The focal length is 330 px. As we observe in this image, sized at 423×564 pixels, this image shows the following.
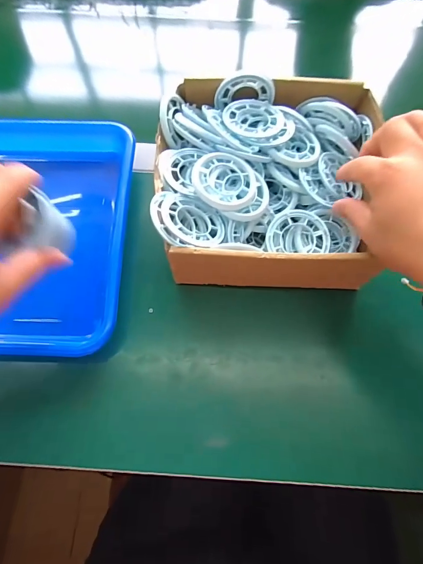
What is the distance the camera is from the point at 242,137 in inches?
12.00

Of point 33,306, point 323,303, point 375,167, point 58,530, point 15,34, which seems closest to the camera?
point 375,167

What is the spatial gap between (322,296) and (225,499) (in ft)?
1.175

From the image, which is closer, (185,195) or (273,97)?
(185,195)

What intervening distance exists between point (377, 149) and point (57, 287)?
301 mm

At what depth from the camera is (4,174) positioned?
0.209 m

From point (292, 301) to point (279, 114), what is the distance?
186mm

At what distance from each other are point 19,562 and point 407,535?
1027 mm

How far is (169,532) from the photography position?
46.7cm

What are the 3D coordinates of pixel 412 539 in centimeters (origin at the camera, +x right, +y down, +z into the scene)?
(55.4, 71.0, 91.0)

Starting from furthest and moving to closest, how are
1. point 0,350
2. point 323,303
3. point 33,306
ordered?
1. point 323,303
2. point 33,306
3. point 0,350

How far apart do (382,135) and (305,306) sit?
0.558 feet

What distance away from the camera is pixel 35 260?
0.231 metres

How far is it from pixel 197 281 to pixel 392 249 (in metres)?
0.172

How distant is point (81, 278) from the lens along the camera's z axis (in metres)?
0.320

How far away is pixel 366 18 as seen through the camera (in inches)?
57.10

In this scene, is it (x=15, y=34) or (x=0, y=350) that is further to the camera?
(x=15, y=34)

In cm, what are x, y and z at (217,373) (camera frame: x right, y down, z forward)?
(0.5, 8.5, 30.3)

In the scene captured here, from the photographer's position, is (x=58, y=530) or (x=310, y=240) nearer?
(x=310, y=240)

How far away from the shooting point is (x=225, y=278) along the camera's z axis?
33.0cm

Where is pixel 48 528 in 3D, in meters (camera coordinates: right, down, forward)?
(-0.428, 0.648, 0.858)

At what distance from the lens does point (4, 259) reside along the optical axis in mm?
213

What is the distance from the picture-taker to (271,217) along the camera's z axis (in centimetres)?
30.8
